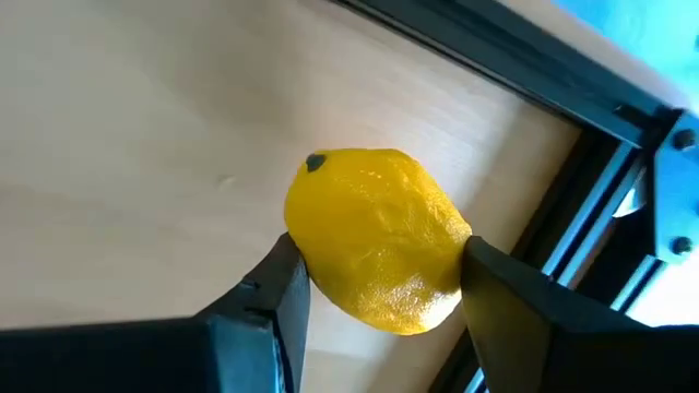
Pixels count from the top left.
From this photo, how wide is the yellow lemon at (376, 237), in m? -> The true width of the yellow lemon at (376, 237) is 0.059 meters.
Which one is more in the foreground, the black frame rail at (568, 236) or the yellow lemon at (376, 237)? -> Measured from the camera, the closer of the black frame rail at (568, 236) and the yellow lemon at (376, 237) is the yellow lemon.
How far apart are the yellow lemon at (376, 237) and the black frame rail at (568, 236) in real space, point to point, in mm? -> Measured in 3D, the distance from the yellow lemon at (376, 237) to the black frame rail at (568, 236) is 118 millimeters.
